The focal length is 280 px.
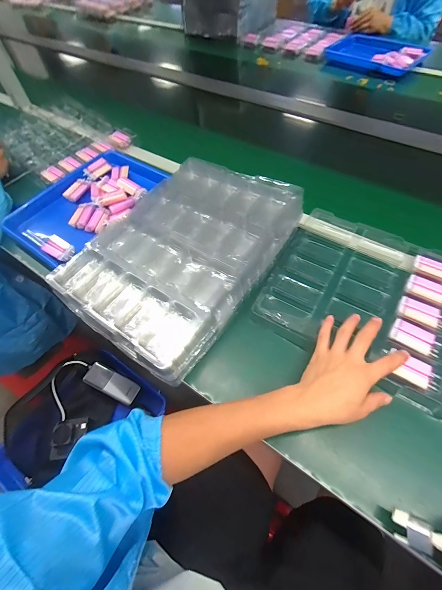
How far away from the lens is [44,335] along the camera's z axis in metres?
0.967

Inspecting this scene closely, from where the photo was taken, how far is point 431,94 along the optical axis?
1090 millimetres

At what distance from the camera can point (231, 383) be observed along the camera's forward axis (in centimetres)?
47.9

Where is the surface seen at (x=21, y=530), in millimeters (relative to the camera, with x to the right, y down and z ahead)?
(-159, 189, 223)

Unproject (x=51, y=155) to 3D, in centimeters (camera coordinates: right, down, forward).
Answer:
(-50.6, -41.6, 83.2)

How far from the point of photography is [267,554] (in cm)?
45.3

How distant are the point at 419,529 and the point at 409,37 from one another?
182.5 centimetres

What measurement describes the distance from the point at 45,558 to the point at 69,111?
43.77 inches

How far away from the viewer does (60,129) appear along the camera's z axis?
2.854 ft

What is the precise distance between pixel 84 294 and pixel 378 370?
1.569 ft

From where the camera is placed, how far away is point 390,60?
1.006 m

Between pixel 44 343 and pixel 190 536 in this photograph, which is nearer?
pixel 190 536

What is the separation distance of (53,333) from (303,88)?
1875 millimetres

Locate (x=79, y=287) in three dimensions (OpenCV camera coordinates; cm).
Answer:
(-24.2, -1.3, 47.5)

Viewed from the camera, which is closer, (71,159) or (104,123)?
(71,159)

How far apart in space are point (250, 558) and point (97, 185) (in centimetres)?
77.5

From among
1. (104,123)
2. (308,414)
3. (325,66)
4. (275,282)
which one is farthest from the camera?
(325,66)

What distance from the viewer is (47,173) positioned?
2.347ft

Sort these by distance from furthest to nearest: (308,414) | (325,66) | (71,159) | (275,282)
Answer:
1. (325,66)
2. (71,159)
3. (275,282)
4. (308,414)

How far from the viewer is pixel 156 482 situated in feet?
1.033

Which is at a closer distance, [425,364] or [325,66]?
[425,364]

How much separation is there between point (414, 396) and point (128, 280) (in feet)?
1.560

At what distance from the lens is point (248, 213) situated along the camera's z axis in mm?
527
